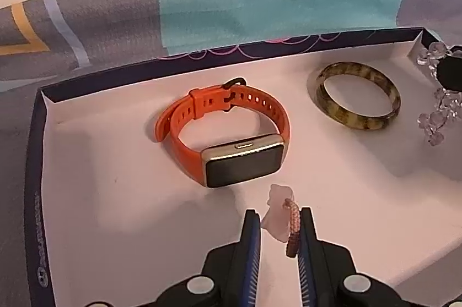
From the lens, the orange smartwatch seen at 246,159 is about 6.5 in away.
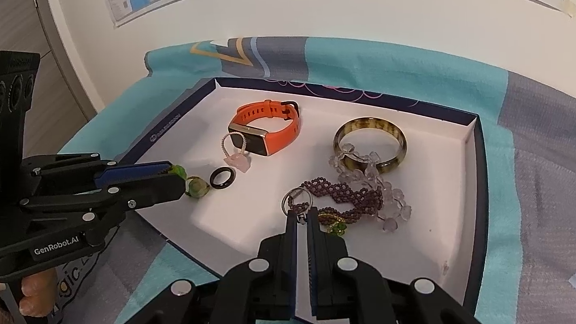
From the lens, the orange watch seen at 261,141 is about 8.0 in away.
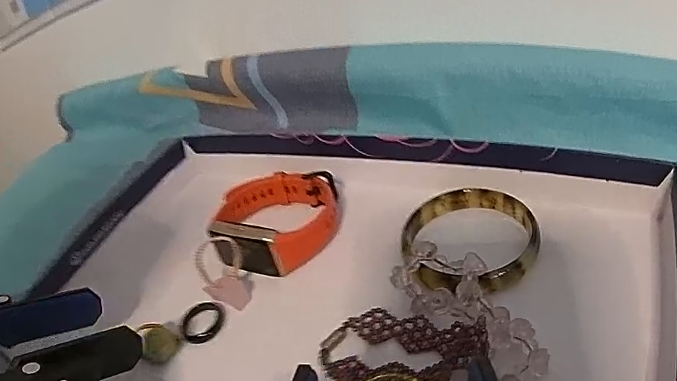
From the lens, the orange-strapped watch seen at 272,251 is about 8.3 in away.
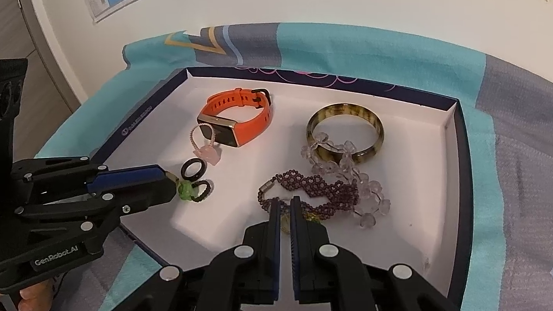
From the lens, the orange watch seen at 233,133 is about 7.2 in away.
